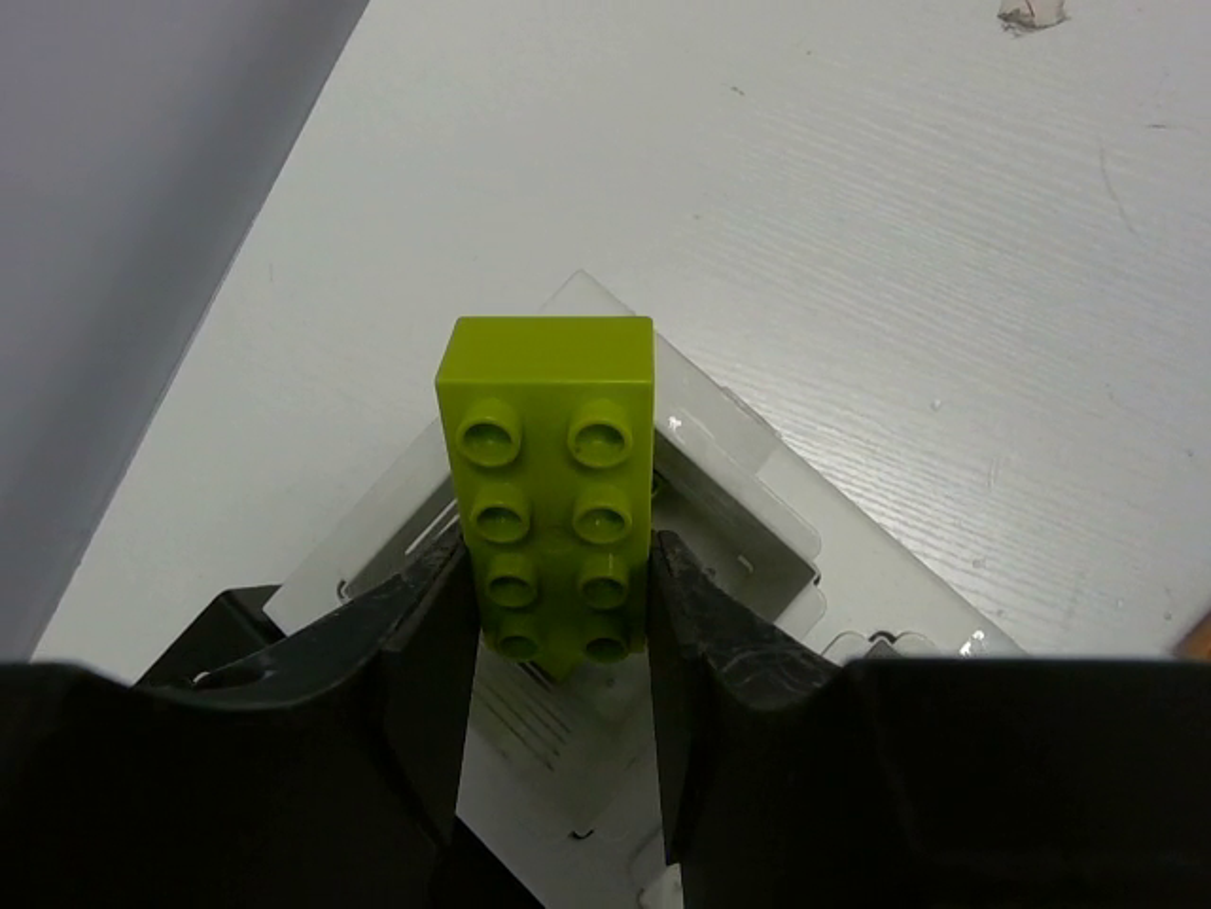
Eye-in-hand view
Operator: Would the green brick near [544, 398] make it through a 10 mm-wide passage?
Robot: nope
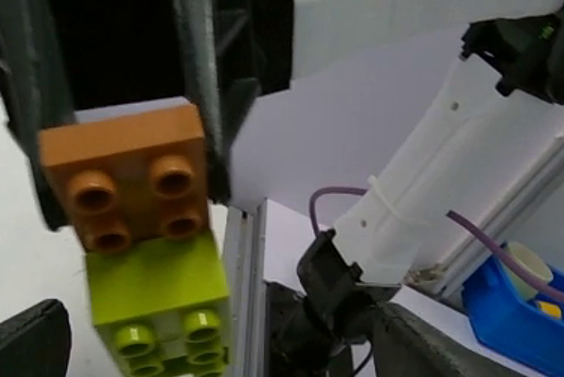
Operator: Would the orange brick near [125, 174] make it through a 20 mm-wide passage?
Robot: nope
